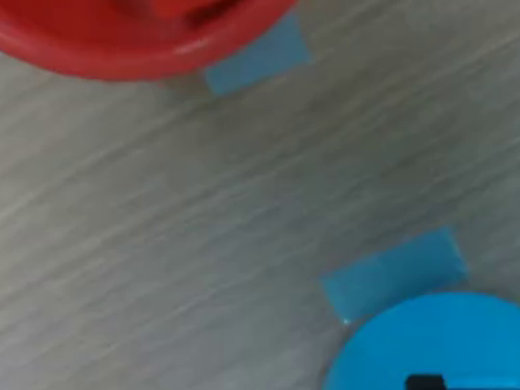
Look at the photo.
### Suppose the image is cut in two down the middle and only the left piece is saved. Is the light blue tape strip at column 424, row 265 in the saved piece?
(1) yes
(2) no
(2)

### If the light blue tape strip at column 424, row 265 slid sideways at a constant speed, which way, left or right, would get it out of the photo sooner?
(1) right
(2) left
(1)

